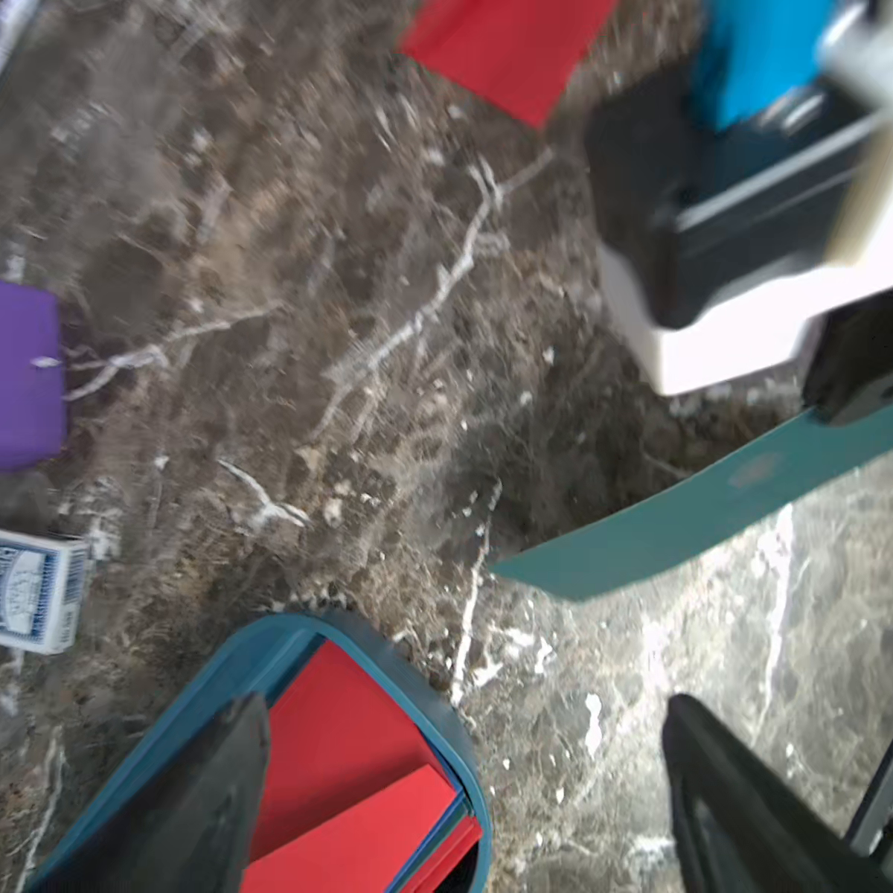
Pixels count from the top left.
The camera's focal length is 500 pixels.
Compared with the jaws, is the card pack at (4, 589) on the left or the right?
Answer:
Hmm, left.
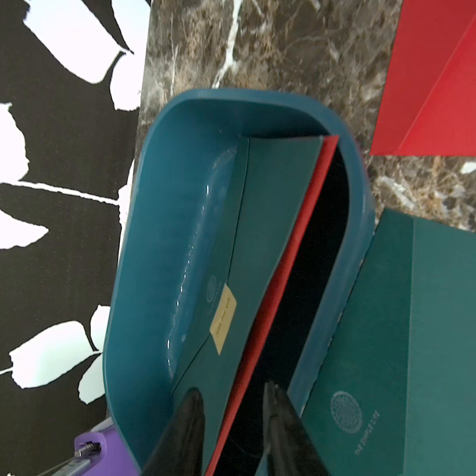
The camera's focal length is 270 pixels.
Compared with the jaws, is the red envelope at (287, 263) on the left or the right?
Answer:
Hmm, right.
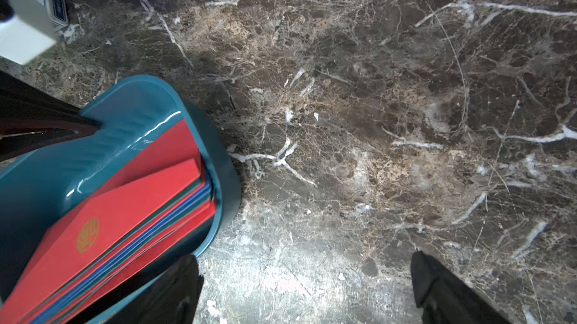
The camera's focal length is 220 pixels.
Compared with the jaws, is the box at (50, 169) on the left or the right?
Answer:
Hmm, left.
